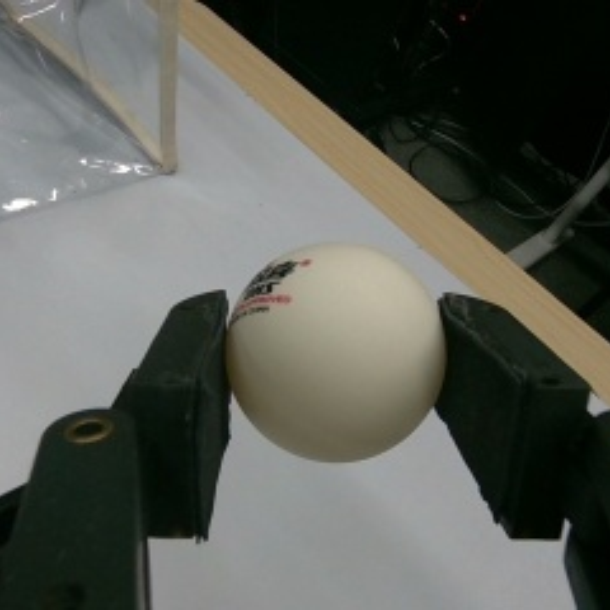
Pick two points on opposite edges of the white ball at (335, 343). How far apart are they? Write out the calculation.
Physical size ~ 3.6 cm
Edges: (335, 245), (335, 461)
Size in pixels = 461 - 245 = 216 px
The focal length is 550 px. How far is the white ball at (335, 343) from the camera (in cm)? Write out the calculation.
Depth = focal length * physical size / size in pixels = 550 * 3.6 / 216 = 9.2 cm
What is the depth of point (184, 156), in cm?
39.3
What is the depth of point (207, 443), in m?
0.077
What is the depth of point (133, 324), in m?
0.290
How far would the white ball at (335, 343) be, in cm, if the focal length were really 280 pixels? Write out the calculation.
Depth = focal length * physical size / size in pixels = 280 * 3.6 / 216 = 4.7 cm
